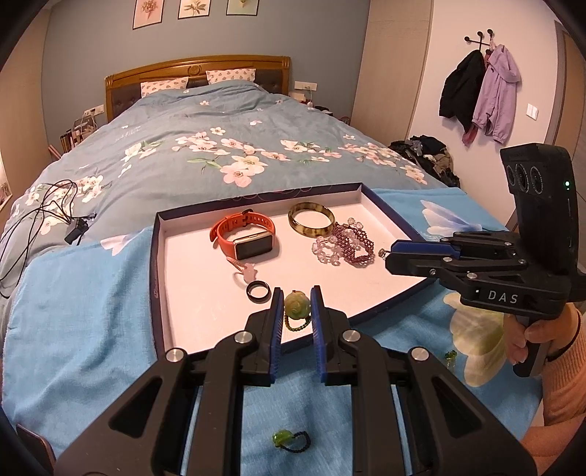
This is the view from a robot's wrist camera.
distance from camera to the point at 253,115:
1103 mm.
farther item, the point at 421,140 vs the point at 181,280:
The point at 421,140.
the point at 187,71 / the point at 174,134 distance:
1450 mm.
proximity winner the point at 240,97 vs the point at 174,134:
The point at 174,134.
